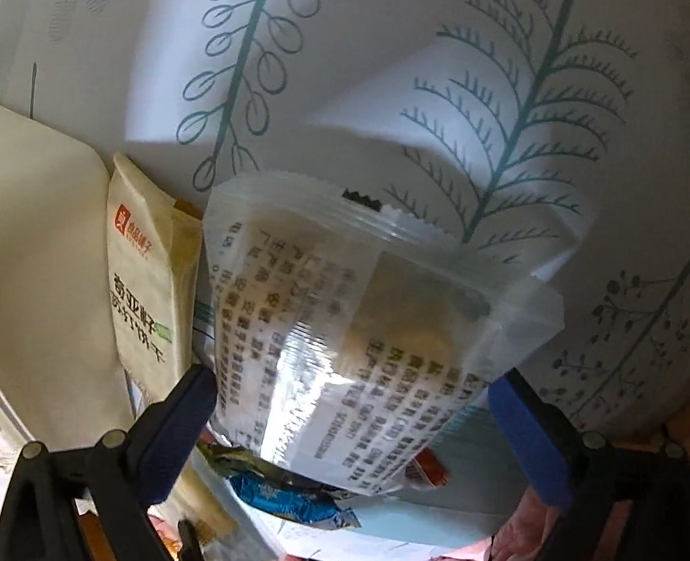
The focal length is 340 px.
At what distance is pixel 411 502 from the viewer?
187mm

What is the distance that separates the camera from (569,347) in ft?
0.339

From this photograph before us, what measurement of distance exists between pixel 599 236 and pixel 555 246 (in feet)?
0.053

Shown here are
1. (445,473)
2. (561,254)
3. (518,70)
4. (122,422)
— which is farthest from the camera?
(122,422)

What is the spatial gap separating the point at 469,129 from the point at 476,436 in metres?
0.132

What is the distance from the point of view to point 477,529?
0.209 meters

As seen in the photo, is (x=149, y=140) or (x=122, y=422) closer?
(x=149, y=140)

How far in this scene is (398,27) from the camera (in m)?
0.065

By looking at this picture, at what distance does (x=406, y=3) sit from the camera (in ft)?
0.200

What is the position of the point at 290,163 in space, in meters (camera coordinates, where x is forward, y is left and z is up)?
(0.089, 0.015, 0.032)

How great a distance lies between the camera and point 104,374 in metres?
0.161

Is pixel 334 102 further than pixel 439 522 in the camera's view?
No

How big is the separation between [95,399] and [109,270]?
0.092m

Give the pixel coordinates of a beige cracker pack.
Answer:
[144,288]

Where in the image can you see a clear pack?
[345, 321]

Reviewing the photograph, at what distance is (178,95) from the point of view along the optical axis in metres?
0.083

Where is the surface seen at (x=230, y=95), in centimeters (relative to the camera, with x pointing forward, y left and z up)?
(8.1, 3.3, 5.2)

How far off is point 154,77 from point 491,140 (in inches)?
4.03

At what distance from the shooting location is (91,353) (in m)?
0.142
